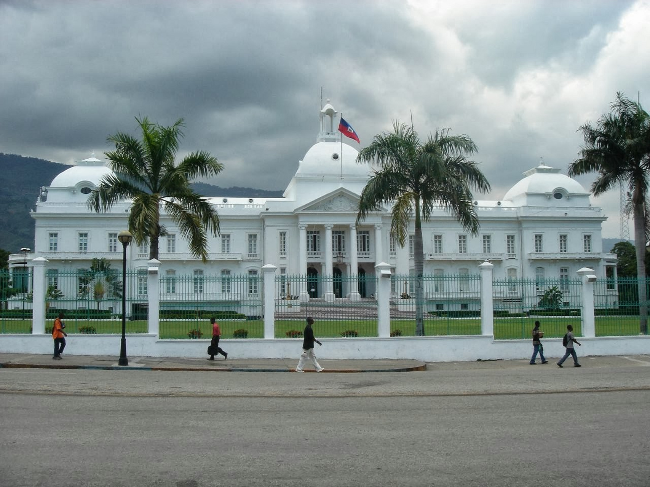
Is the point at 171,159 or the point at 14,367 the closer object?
the point at 14,367

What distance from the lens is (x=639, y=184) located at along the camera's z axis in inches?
1073

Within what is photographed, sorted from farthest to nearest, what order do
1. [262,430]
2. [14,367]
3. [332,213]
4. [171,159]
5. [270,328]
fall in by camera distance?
[332,213]
[171,159]
[270,328]
[14,367]
[262,430]

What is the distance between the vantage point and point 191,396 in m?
11.9

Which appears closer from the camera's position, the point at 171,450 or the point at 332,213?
the point at 171,450

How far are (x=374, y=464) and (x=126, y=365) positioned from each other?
1167 cm

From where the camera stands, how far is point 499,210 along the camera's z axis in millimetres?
55969

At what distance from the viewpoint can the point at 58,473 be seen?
6668 mm

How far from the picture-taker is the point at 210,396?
12.0m

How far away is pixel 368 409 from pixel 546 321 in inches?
539

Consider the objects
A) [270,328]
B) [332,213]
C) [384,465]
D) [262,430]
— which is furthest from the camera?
[332,213]

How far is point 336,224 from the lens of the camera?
50.5 metres

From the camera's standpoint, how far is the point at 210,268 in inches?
2050

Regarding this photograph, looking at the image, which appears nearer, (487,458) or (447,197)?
(487,458)

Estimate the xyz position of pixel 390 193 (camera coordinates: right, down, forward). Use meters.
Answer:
(2.47, -1.89, 23.98)

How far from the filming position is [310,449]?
781 centimetres

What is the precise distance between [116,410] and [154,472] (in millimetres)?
3714

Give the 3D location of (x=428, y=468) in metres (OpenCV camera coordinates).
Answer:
(1.14, 2.48, 7.03)

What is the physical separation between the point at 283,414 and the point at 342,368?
24.4 ft

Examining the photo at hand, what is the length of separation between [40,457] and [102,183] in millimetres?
17565

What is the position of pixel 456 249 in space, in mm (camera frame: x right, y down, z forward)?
(11365, 544, 55312)

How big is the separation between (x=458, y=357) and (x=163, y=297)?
9562 mm

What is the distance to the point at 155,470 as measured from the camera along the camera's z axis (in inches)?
269
